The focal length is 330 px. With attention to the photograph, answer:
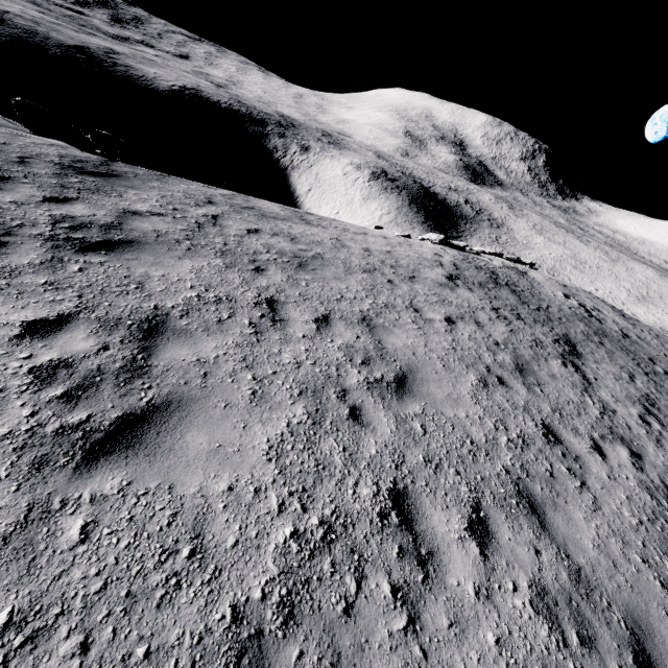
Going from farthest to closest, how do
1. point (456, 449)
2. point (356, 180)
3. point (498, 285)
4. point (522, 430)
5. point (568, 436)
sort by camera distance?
point (356, 180) > point (498, 285) > point (568, 436) > point (522, 430) > point (456, 449)

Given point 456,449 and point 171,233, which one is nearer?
point 456,449

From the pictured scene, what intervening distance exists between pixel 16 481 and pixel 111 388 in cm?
116

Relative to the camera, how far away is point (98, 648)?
7.16 feet

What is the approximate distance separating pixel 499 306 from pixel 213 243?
9584 mm

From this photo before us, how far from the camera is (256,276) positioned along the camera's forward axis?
709 centimetres

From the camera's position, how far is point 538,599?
3.54 m

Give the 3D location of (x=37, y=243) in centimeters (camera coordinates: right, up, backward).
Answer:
(-473, 144, -532)

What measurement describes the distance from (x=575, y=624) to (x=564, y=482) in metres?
2.20

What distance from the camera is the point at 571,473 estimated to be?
5.50 meters

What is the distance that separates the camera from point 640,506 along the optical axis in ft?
17.9

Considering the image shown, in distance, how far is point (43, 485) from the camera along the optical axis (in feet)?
9.14

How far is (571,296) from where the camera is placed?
18141 mm

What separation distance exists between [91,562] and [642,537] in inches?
271

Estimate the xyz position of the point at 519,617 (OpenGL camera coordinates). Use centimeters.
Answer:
(184, -282, -332)

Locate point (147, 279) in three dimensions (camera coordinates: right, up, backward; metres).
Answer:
(-3.14, 0.92, -5.62)

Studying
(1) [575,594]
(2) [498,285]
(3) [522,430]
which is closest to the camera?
(1) [575,594]

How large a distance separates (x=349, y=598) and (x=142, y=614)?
1.62 meters

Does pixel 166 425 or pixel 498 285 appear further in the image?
pixel 498 285

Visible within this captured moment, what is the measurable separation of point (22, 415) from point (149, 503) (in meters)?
1.52

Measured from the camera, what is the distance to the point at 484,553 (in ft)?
12.3

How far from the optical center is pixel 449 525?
3877 millimetres

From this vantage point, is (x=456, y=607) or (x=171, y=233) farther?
(x=171, y=233)
